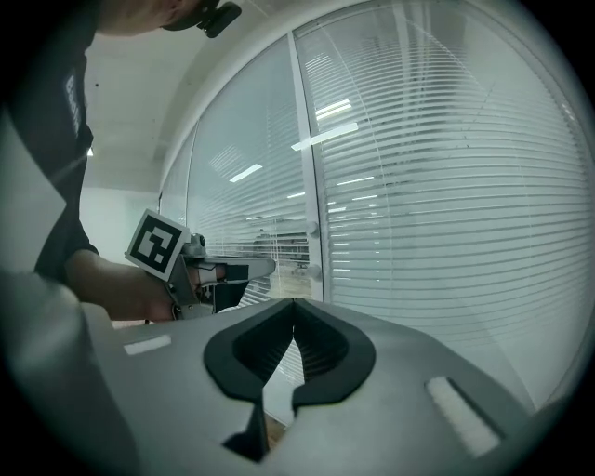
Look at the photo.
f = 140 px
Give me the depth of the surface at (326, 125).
26.1 centimeters

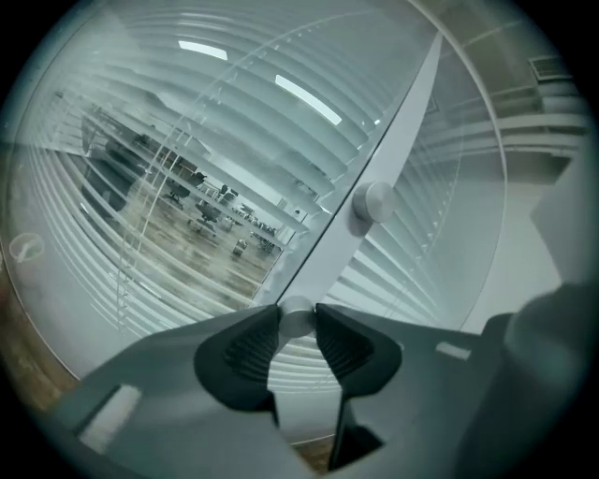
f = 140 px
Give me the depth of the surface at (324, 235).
9.8 centimeters

